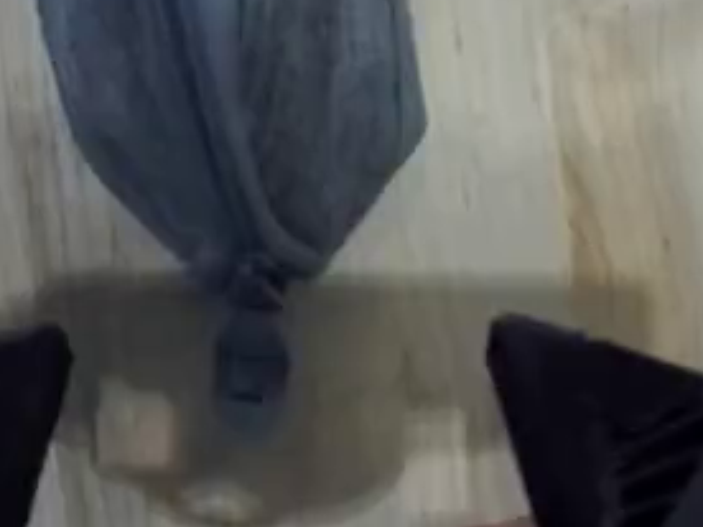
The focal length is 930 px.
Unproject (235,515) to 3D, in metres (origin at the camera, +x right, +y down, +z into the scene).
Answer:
(-0.030, 0.065, 0.235)

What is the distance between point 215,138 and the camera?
15.2 cm

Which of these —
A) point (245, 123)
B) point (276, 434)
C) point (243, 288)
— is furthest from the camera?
point (276, 434)

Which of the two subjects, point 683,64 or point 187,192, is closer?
point 187,192

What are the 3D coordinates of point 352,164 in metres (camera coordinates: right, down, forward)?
(0.000, -0.020, 0.189)

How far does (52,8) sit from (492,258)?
0.125 m

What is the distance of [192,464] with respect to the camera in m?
0.233

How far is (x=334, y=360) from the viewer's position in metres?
0.237

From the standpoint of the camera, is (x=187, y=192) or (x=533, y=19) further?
(x=533, y=19)

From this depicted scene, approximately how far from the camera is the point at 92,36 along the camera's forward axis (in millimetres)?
160

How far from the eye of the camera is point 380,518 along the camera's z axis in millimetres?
241

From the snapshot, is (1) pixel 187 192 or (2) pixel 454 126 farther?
(2) pixel 454 126

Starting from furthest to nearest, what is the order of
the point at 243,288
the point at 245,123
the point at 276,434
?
the point at 276,434
the point at 243,288
the point at 245,123

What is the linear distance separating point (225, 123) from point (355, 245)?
0.090 meters

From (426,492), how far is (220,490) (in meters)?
0.053

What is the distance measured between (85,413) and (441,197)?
0.344 feet

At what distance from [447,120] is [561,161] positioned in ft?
0.103

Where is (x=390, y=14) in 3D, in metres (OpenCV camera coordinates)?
(0.008, -0.053, 0.202)

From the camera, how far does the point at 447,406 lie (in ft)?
0.793

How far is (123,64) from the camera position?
0.506ft

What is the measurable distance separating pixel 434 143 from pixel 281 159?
8.1cm

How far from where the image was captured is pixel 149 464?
0.759 ft

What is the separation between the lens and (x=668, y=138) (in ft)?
0.808
